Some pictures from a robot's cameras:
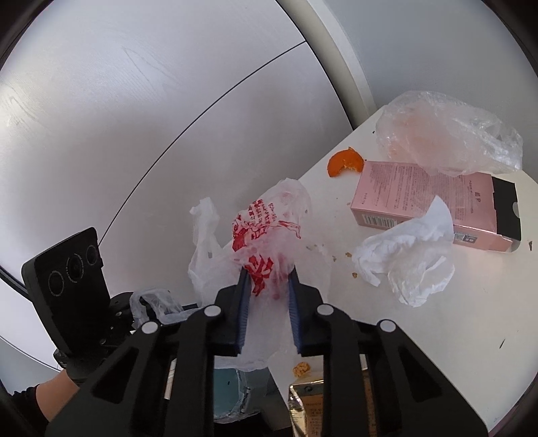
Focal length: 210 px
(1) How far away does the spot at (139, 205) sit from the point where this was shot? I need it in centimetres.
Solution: 34.7
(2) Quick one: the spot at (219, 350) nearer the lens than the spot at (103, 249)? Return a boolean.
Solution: True
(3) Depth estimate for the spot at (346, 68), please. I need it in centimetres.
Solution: 25.1
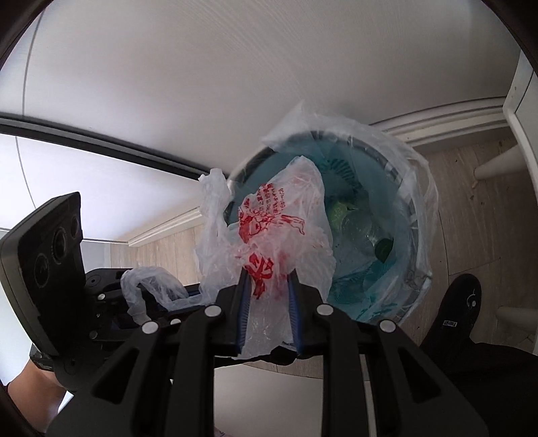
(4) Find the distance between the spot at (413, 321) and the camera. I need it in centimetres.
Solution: 35.9
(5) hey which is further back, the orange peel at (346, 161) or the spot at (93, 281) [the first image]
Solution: orange peel at (346, 161)
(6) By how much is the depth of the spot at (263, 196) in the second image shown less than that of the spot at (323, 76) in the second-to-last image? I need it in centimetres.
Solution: 16.6
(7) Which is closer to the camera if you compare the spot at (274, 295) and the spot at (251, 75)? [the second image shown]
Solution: spot at (274, 295)
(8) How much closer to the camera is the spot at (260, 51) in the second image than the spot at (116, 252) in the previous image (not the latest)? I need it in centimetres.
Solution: 17.7
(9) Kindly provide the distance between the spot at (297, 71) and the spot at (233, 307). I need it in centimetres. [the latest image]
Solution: 26.8
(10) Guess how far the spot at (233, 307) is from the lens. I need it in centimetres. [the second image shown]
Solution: 8.5
